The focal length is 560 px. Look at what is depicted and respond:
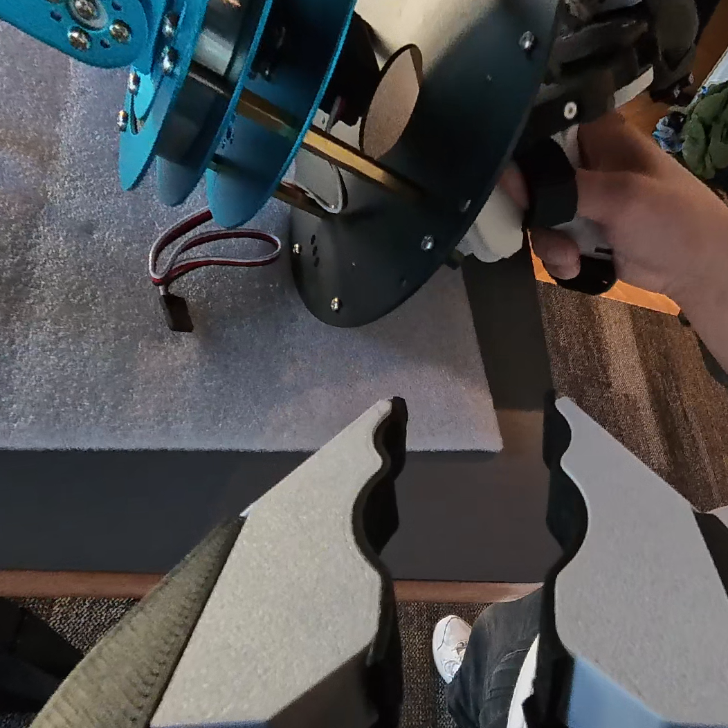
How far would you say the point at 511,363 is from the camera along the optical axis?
26.2 cm

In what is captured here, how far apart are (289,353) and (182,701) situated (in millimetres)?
173

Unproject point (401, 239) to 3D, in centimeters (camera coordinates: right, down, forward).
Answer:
(1.5, -3.8, 18.8)

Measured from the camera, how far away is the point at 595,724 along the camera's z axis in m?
0.06

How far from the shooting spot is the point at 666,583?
2.72 inches

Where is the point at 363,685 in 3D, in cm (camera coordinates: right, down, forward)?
(0.0, 4.1, 6.7)

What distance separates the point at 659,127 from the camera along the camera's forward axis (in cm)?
296.9

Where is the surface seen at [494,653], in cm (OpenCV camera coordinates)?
(20.6, 45.2, 78.9)

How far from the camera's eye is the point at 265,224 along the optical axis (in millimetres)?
273

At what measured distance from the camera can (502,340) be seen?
26.9 centimetres

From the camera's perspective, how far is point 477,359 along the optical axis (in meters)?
0.26

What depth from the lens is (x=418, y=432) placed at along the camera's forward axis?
0.739 ft

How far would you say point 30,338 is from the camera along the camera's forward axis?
216 mm
